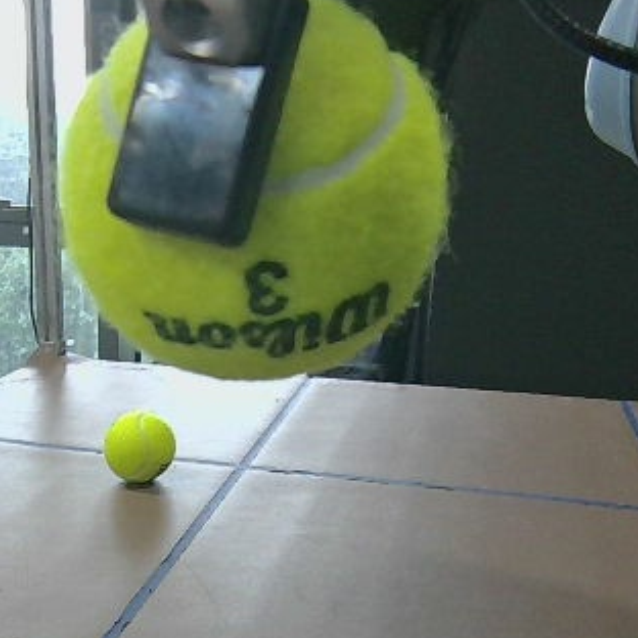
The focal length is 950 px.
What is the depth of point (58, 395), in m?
1.222
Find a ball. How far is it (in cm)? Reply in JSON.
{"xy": [140, 438], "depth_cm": 87.4}
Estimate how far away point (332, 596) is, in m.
0.680
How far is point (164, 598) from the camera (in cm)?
67.6
